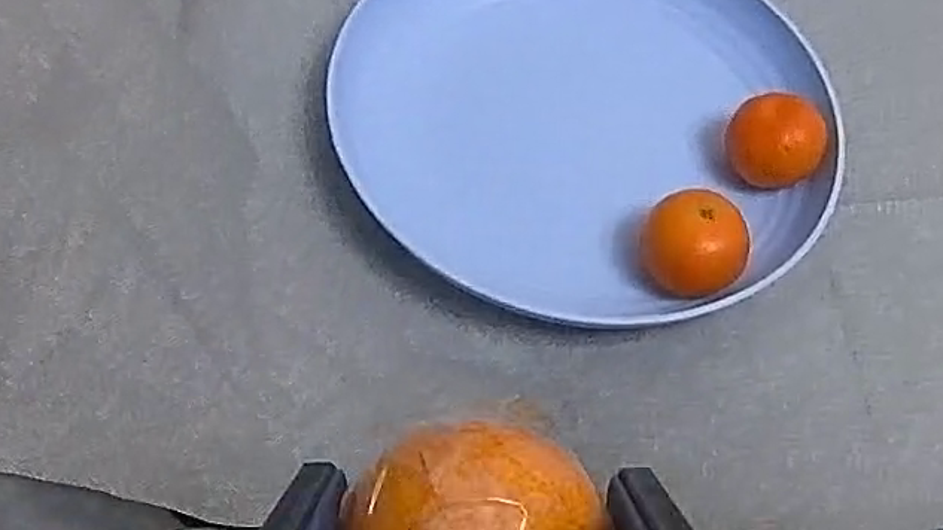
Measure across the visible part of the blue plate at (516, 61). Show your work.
Actual span ~ 19.7 cm
Opposite edges: (326, 126), (840, 126)
Span in pixels = 840 - 326 = 514 px
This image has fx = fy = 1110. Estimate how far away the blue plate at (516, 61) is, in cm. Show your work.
Depth = focal length * actual span / span in pixels = 1110 * 19.7 / 514 = 42.5 cm
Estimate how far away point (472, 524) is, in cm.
12.3
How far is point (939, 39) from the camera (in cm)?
48.6
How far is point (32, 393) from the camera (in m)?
0.268
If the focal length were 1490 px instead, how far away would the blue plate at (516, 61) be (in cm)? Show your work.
Depth = focal length * actual span / span in pixels = 1490 * 19.7 / 514 = 57.1 cm
